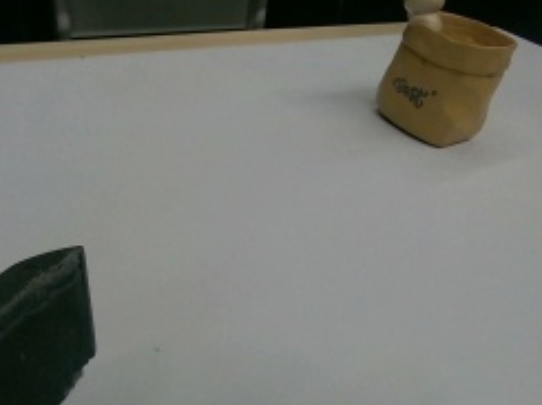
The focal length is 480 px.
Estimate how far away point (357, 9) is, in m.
1.633
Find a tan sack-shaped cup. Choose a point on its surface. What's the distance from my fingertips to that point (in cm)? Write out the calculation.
Where the fingertips would meet: at (326, 259), depth: about 11.2 cm
Tan sack-shaped cup: at (450, 60), depth: about 32.2 cm
Ahead = object depth - fingertip depth = 32.2 - 11.2 = 21.0 cm
Right of the fingertips: about 10.4 cm
Down from the fingertips: about -12.2 cm
Distance = sqrt(ahead^2 + right^2 + down^2) = sqrt(21.0^2 + 10.4^2 + (-12.2)^2) = 26.4 cm
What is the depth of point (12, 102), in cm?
31.9
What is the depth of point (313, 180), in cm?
29.8
